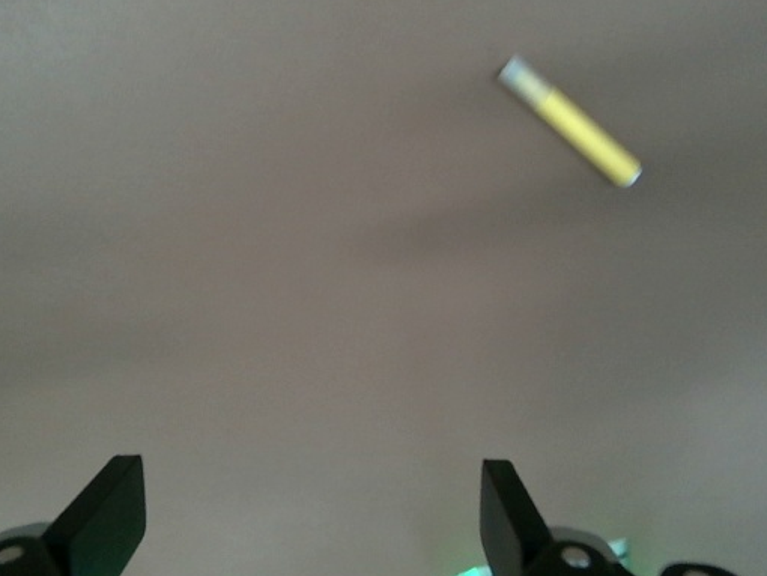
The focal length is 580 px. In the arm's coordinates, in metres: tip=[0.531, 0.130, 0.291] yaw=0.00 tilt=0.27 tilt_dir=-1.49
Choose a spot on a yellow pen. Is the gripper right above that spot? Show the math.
Yellow pen: at (572, 125)
Spot straight below the gripper: (328, 194)
Offset right in the image: about 0.179 m
Offset up in the image: about 0.049 m
Image right, in the arm's axes = (cos(yaw), sin(yaw)) = (cos(0.00), sin(0.00)) = (1.000, 0.000)
Image up, in the arm's axes = (-sin(yaw), cos(yaw)) = (0.000, 1.000)
Move = offset right * image right + offset up * image up = 0.179 * (1.000, 0.000) + 0.049 * (0.000, 1.000) = (0.179, 0.049) m
Goal = tip + move = (0.531, 0.130) + (0.179, 0.049) = (0.710, 0.179) m
Distance to move = sqrt(0.179^2 + 0.049^2) = 0.186 m
Lined up (within 0.02 m)? 0.186 >= 0.02, so no
